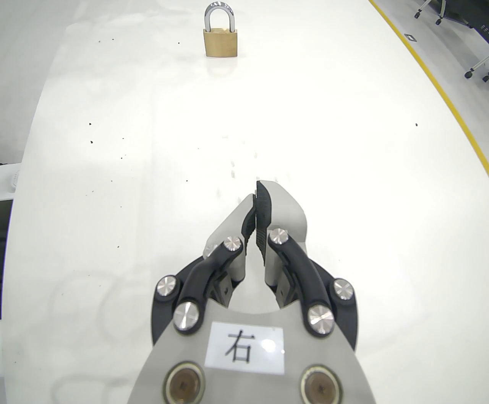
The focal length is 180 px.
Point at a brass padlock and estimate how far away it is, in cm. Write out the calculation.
Location: (219, 41)
Opposite edges: (204, 29), (235, 29)
Span in the image = 235 - 204 = 31 px
Real span ≈ 4.0 cm
Distance from the camera = focal length × real span / span in the image = 180 × 4.0 / 31 = 23.2 cm
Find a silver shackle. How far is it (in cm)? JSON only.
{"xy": [208, 24], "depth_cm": 22.1}
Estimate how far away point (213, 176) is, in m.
0.194
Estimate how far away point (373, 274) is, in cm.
17.2
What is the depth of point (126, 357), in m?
0.136
